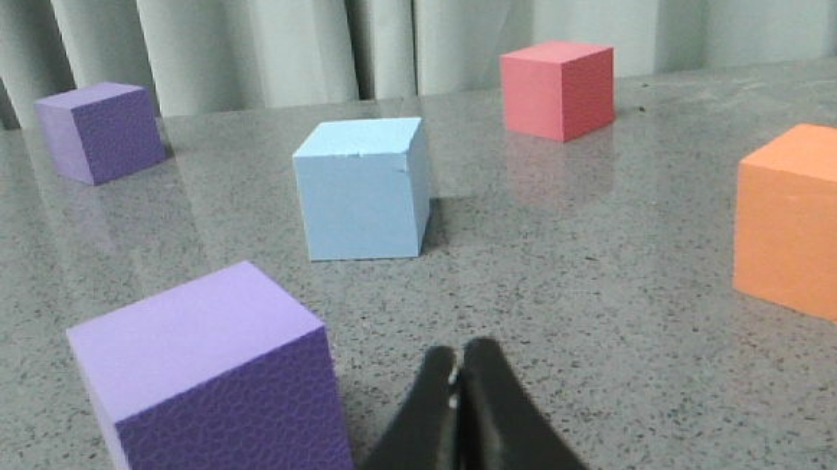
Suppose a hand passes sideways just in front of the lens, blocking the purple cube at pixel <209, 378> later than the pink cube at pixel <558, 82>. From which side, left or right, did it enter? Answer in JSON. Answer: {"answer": "right"}
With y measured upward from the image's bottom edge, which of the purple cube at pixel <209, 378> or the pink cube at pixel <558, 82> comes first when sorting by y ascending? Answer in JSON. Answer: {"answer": "the purple cube"}
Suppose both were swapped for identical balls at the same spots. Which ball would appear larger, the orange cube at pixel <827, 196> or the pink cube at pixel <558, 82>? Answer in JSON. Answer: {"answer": "the orange cube"}
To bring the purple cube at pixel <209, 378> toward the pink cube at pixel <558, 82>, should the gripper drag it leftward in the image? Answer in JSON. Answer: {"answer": "no"}
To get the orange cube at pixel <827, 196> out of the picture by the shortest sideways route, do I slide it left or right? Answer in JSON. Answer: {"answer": "right"}
